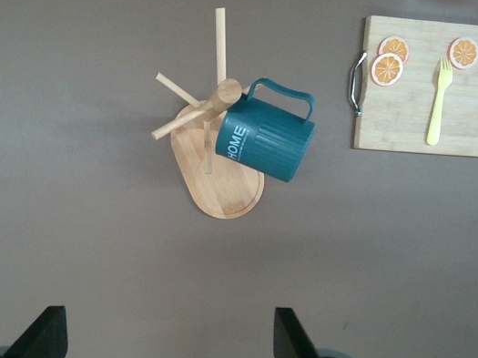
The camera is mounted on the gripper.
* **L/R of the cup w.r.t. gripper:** Right.
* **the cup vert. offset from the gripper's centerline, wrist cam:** 10 centimetres up.
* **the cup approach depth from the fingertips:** 23 centimetres.
